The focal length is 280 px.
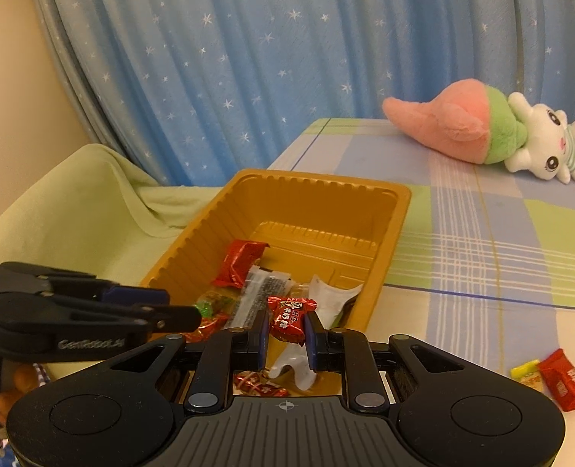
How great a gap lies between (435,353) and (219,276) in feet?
0.864

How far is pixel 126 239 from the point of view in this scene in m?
1.028

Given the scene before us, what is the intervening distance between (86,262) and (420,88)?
119.7 cm

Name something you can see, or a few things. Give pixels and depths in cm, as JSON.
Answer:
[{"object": "orange tray", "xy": [392, 230], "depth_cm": 22.9}, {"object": "red candy packet", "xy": [289, 320], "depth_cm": 13.6}]

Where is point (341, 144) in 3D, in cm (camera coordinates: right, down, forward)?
(10.0, -16.6, 50.9)

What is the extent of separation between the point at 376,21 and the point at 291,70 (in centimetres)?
24.7

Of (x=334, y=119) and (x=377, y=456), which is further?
(x=334, y=119)

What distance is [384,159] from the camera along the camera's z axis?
440 millimetres

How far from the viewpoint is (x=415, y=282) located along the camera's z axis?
262mm

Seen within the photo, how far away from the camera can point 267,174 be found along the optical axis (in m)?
0.342

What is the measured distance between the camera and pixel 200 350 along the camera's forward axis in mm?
83

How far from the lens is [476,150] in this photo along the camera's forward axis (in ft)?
1.097

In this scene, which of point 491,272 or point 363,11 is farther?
point 363,11

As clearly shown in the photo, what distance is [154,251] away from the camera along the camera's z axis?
38.38 inches

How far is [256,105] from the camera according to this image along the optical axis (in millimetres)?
744

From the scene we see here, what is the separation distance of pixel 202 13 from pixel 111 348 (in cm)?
77.6

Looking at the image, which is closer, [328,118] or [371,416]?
[371,416]

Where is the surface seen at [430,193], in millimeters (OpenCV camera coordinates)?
(195, -57, 352)
